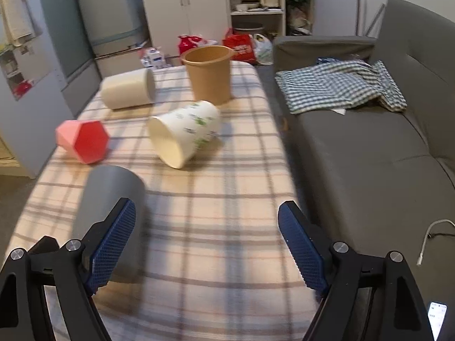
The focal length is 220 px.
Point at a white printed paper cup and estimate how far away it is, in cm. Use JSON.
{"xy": [177, 133], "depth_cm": 24.1}
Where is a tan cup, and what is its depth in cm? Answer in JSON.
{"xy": [208, 66], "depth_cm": 32.5}
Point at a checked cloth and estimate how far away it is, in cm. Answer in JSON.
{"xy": [222, 294], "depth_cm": 15.8}
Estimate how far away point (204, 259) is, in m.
0.186
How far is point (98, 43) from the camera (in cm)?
164.4
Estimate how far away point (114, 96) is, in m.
0.381
